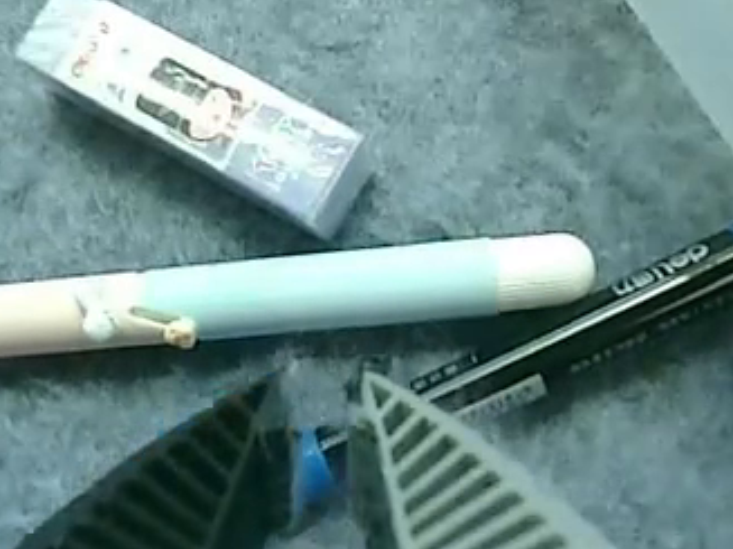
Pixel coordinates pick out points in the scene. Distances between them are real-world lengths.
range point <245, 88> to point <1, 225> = 0.056 meters
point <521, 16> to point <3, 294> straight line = 0.103 meters
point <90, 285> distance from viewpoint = 0.169 meters
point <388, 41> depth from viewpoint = 0.183 meters
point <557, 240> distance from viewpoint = 0.164 meters
